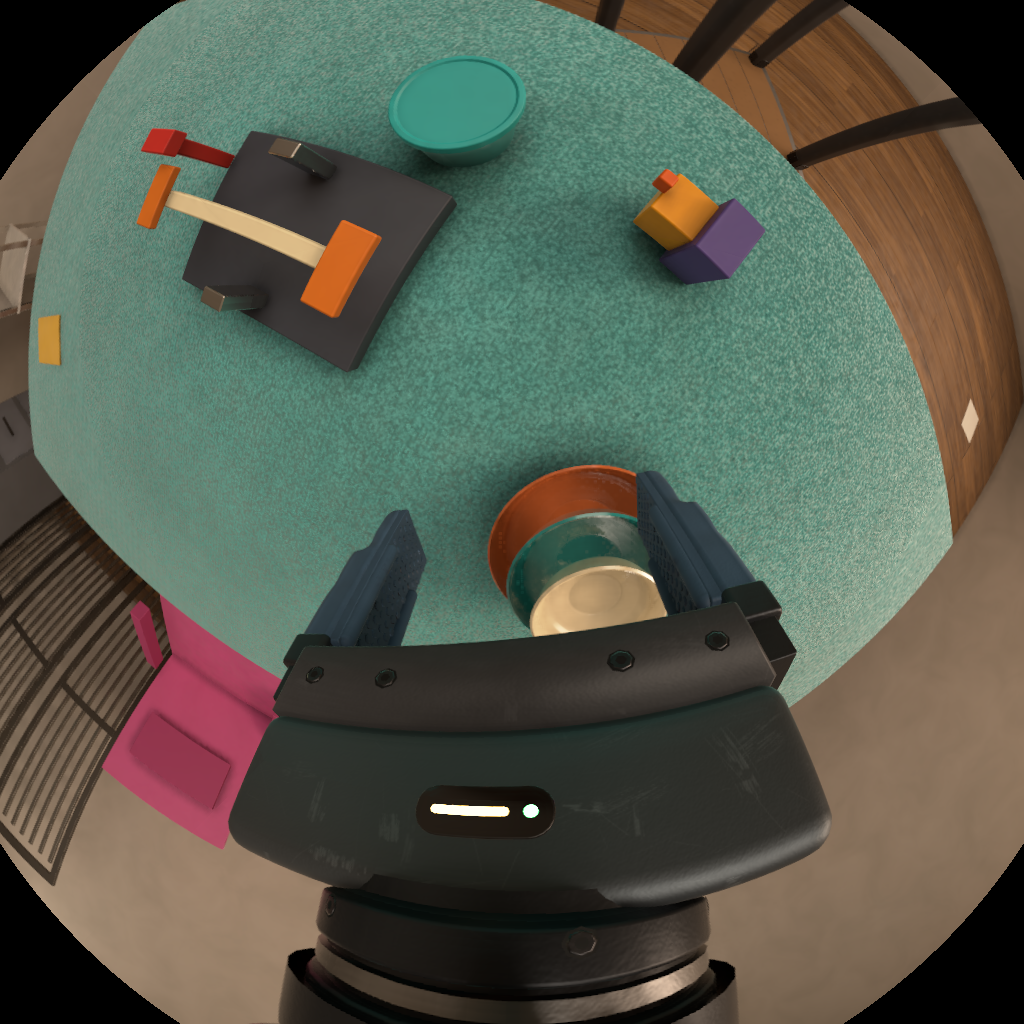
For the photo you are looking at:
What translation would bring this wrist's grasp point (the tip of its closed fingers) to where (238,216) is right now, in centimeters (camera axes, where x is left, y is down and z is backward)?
(20.5, -21.9, 0.2)

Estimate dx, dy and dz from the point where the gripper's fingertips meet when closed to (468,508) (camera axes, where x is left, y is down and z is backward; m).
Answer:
(0.051, -0.007, -0.229)

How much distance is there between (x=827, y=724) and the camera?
159.7 centimetres

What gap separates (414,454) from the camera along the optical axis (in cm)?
35.4

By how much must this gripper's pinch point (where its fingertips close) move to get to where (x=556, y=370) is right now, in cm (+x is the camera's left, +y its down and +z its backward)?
(-3.5, -13.0, -15.7)

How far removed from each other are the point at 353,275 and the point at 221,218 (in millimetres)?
147

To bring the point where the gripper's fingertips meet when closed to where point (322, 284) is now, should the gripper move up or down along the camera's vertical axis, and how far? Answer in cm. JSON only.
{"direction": "up", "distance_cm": 14.6}

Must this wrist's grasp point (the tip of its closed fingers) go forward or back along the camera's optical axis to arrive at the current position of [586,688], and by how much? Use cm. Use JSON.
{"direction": "back", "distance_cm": 10.0}

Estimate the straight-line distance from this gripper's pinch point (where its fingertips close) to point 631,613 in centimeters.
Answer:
19.7

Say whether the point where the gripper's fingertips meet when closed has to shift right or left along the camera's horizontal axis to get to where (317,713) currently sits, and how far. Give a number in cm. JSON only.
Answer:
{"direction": "left", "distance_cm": 4.2}

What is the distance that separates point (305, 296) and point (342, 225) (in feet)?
0.169

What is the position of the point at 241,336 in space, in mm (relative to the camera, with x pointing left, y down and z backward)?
(291, -189, -288)

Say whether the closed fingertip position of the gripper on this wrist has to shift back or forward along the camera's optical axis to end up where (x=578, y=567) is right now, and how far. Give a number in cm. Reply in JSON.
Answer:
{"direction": "forward", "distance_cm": 10.3}

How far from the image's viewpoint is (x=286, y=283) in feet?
0.805

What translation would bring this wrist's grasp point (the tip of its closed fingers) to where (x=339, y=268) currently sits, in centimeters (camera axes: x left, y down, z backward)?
(11.1, -15.3, -2.0)

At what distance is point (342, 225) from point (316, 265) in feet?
0.113

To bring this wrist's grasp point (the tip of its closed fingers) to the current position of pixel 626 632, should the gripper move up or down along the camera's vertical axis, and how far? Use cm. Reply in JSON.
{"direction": "down", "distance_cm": 1.9}

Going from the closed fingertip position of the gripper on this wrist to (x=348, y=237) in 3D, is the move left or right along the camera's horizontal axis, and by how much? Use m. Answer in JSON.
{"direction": "left", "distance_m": 0.104}

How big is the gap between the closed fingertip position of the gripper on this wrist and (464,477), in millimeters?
221

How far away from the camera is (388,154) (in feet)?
0.676
